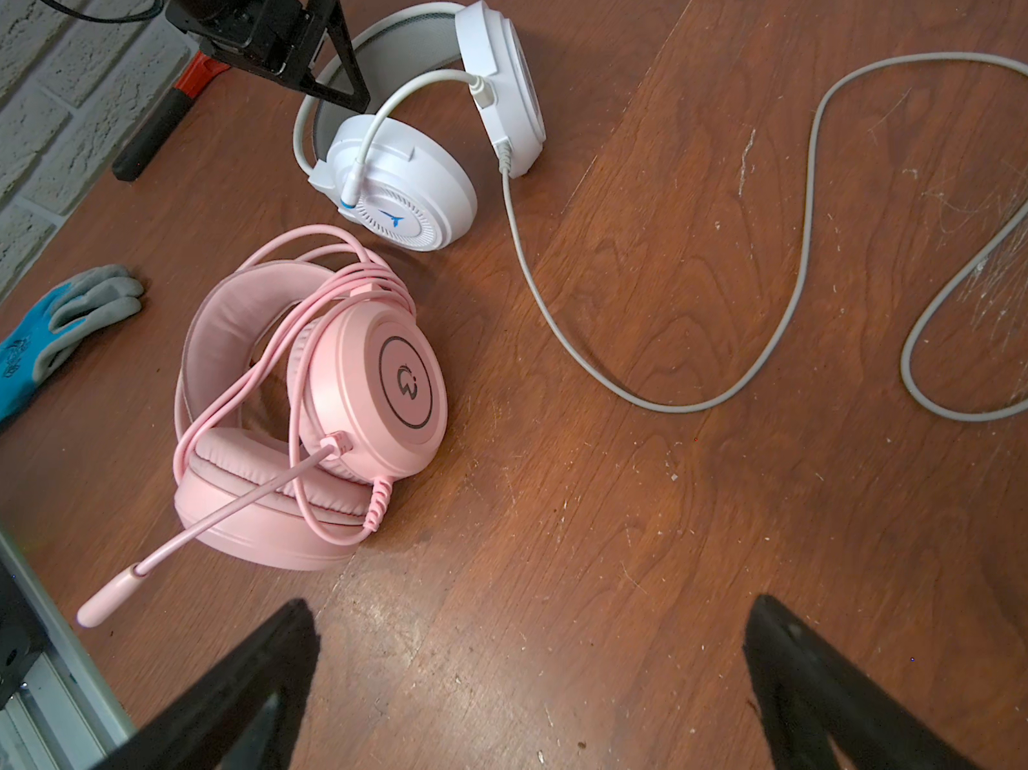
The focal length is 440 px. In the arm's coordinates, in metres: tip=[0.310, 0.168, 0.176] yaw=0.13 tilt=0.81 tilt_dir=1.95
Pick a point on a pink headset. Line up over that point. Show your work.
Pink headset: at (382, 440)
Where the gripper would land: (595, 558)
Gap right in the image: about -0.097 m
Gap up in the image: about 0.057 m
Image right, in the arm's axes = (cos(yaw), sin(yaw)) = (cos(0.13), sin(0.13)) = (0.992, 0.130)
Image up, in the arm's axes = (-sin(yaw), cos(yaw)) = (-0.130, 0.992)
Move = gap right * image right + gap up * image up = -0.097 * (0.992, 0.130) + 0.057 * (-0.130, 0.992) = (-0.104, 0.044) m
Target = tip + move = (0.310, 0.168) + (-0.104, 0.044) = (0.206, 0.212) m
Distance to move = sqrt((-0.104)^2 + 0.044^2) = 0.113 m
Lined up to begin with (within 0.02 m)? 0.113 >= 0.02, so no
